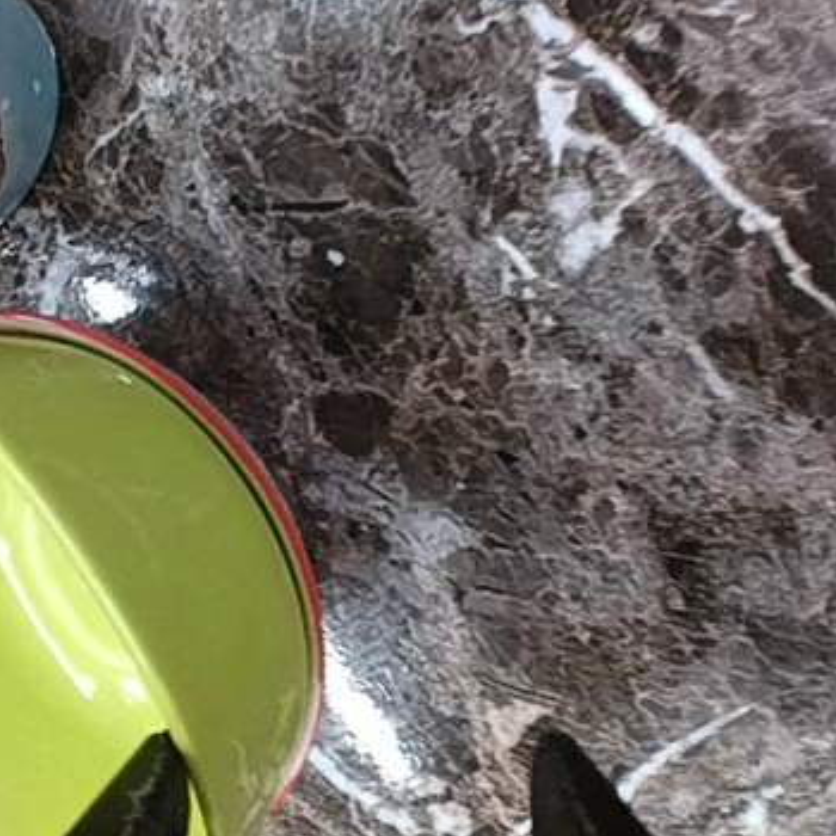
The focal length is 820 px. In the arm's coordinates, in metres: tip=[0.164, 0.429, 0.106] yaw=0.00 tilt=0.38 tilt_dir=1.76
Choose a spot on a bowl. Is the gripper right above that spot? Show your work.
Bowl: pixel (27, 543)
Going straight down, the gripper lands at: (393, 557)
Error right in the image ≈ -0.076 m
Error up in the image ≈ 0.009 m
Image right, in the arm's axes = (cos(yaw), sin(yaw)) = (cos(0.00), sin(0.00)) = (1.000, 0.000)
Image up, in the arm's axes = (-sin(yaw), cos(yaw)) = (0.000, 1.000)
Move = error right × image right + error up × image up = -0.076 × (1.000, 0.000) + 0.009 × (0.000, 1.000) = (-0.076, 0.009) m
New position = tip + move = (0.164, 0.429) + (-0.076, 0.009) = (0.088, 0.438) m
Length of the move = √((-0.076)² + 0.009²) = 0.077 m
Lined up (within 0.02 m)? 0.077 ≥ 0.02, so no
